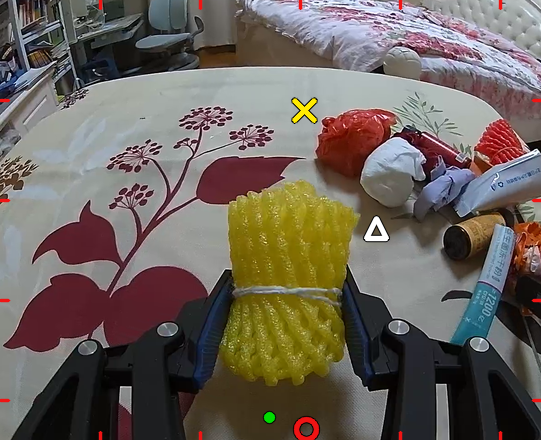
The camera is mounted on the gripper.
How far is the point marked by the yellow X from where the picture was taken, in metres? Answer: 0.283 m
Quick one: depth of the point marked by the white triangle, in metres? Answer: 0.175 m
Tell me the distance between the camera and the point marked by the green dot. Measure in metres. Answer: 0.104 m
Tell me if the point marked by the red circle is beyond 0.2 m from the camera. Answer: no
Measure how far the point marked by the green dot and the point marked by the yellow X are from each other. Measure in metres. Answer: 0.275 m
